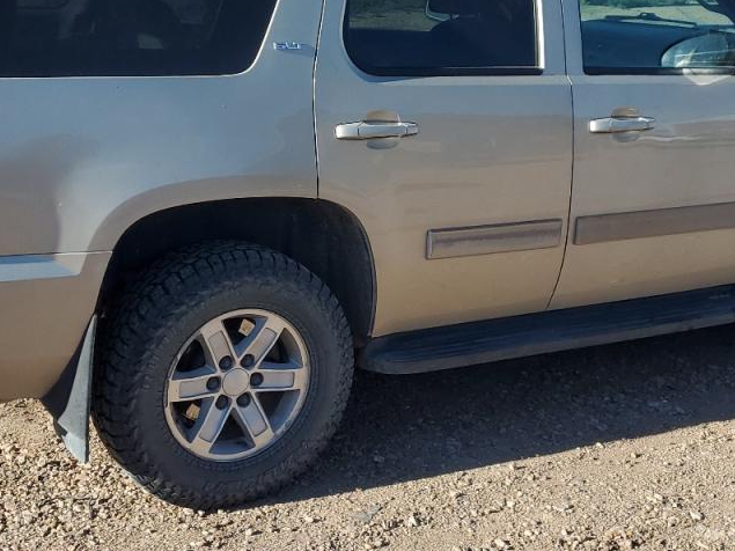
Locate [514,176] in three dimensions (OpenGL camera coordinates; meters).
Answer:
(0.49, 0.33, -4.07)

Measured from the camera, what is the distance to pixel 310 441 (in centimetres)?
390

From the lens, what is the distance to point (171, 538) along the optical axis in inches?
143

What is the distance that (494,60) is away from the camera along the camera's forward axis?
13.5 feet

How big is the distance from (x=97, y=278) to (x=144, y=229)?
287mm

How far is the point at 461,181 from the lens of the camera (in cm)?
397

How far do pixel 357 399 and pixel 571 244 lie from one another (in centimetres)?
105

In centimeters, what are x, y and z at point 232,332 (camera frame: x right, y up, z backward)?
(-41, -17, -376)

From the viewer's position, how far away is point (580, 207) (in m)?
4.26

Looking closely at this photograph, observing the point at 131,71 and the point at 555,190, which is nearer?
the point at 131,71

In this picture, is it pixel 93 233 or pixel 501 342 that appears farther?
pixel 501 342

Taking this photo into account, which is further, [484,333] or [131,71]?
[484,333]

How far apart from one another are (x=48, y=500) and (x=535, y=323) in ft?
5.80

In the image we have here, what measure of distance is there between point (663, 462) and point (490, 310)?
772 mm

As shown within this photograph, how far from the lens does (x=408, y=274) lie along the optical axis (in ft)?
13.1

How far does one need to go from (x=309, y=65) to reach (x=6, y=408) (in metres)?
1.79

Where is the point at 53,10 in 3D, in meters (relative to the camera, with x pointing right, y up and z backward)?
(-0.87, 0.73, -3.36)

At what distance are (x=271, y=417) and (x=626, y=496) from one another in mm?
1155

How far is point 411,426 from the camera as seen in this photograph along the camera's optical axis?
4.50 meters

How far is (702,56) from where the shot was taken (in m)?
4.61

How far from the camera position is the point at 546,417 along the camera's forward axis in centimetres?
460
